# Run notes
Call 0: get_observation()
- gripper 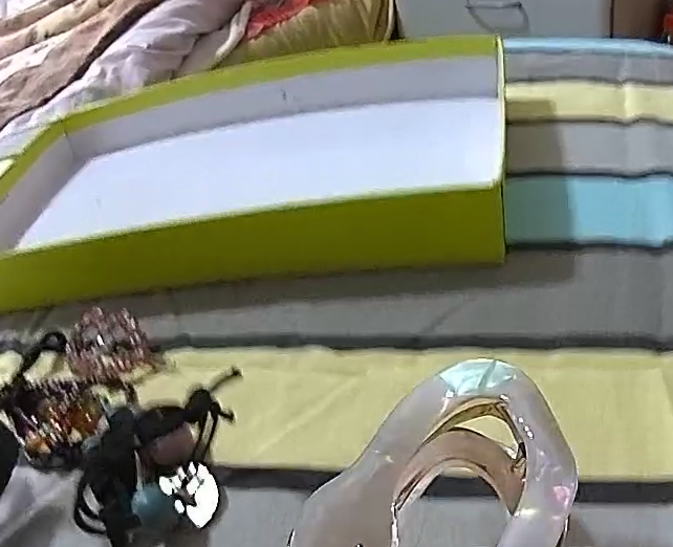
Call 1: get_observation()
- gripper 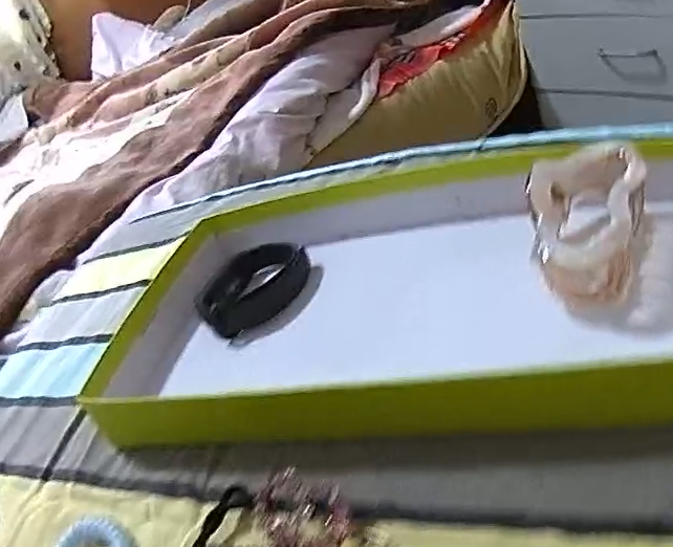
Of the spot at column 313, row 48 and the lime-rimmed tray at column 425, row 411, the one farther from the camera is the spot at column 313, row 48.
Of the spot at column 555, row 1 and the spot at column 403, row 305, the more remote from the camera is the spot at column 555, row 1.
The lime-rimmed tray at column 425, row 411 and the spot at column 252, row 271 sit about 178 millimetres from each other.
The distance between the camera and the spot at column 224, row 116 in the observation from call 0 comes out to 368 millimetres.
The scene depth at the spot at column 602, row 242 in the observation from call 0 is 219 millimetres.
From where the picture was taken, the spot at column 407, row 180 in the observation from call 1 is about 336 millimetres away.
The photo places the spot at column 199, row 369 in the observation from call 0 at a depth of 217 millimetres.
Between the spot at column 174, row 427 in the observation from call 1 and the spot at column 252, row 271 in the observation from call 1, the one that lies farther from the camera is the spot at column 252, row 271 in the observation from call 1.
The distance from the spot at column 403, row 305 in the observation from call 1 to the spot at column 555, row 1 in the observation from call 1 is 848 millimetres.
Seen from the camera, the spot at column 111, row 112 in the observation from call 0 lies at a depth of 381 millimetres.
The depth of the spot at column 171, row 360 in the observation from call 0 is 224 millimetres.
